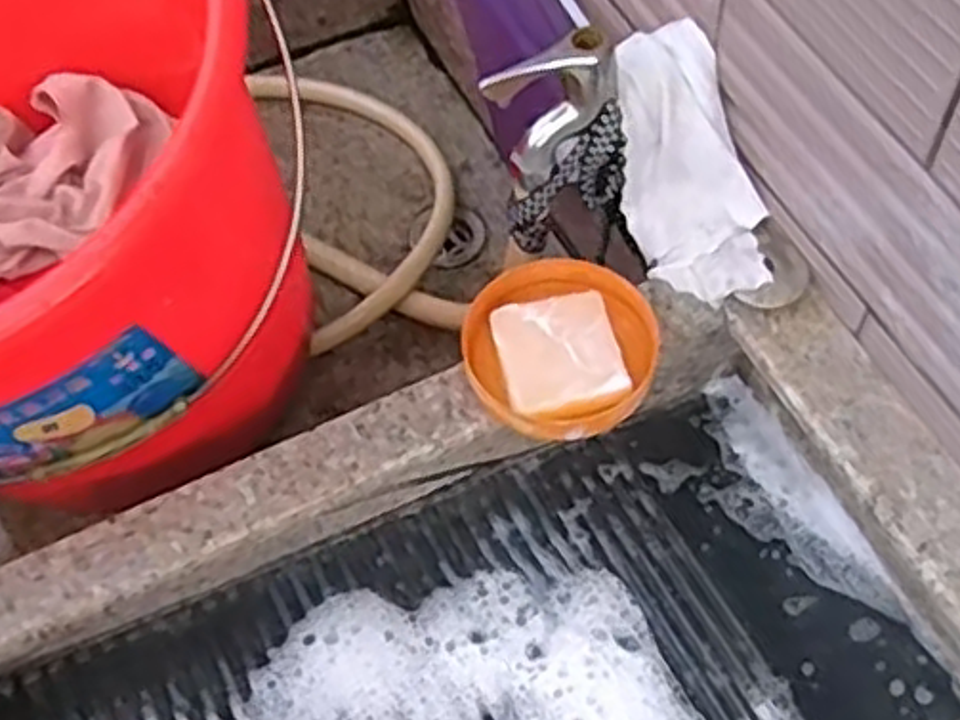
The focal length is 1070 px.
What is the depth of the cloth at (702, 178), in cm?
57.8
